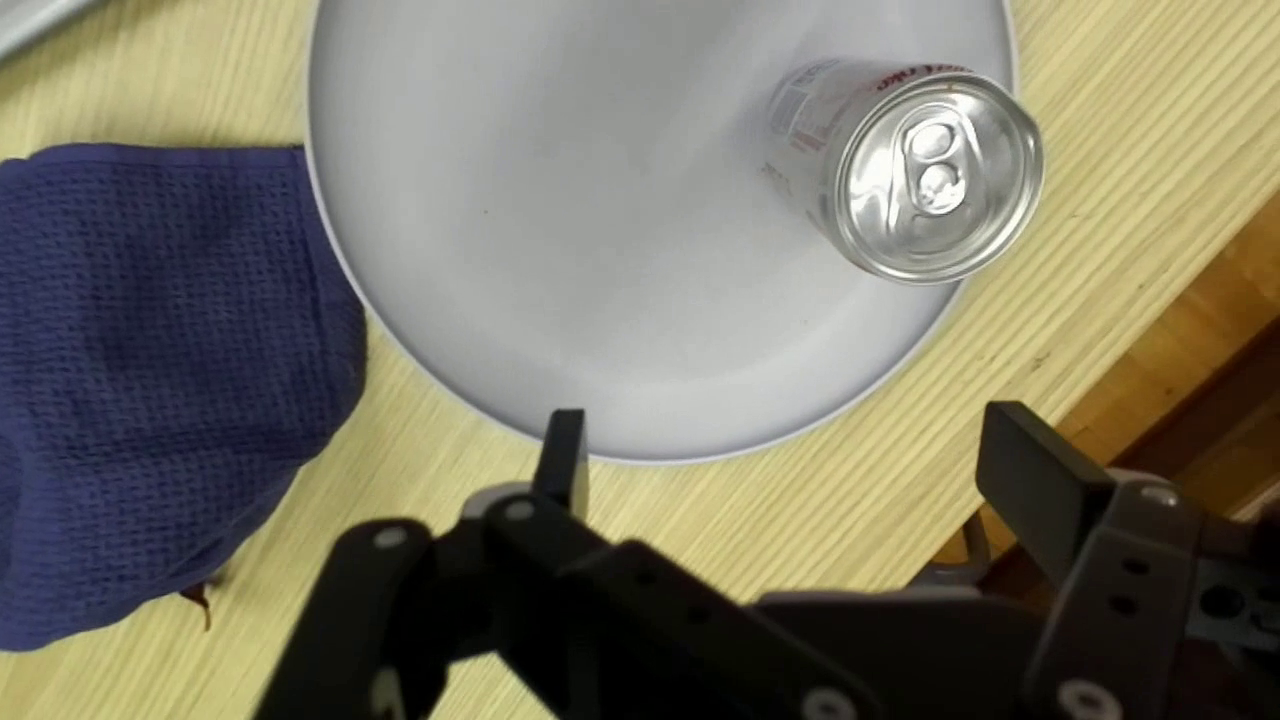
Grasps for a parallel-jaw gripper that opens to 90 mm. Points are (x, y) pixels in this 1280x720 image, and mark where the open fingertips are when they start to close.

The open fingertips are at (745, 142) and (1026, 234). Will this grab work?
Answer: Yes

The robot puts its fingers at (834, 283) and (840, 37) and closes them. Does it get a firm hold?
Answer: Yes

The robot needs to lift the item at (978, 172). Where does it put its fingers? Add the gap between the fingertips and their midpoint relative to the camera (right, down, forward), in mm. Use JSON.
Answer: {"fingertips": [[828, 282], [965, 32]], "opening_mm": 78, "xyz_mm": [72, -54, 214]}

